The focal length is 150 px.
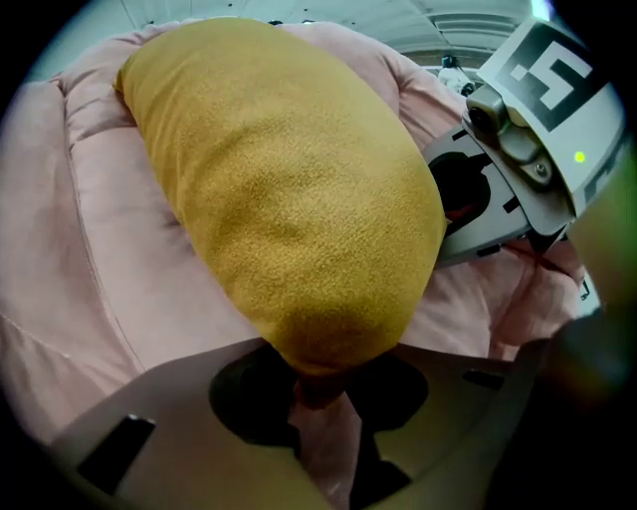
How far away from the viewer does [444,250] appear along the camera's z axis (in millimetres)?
93

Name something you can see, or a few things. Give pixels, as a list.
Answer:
- mustard-yellow cushion (290,198)
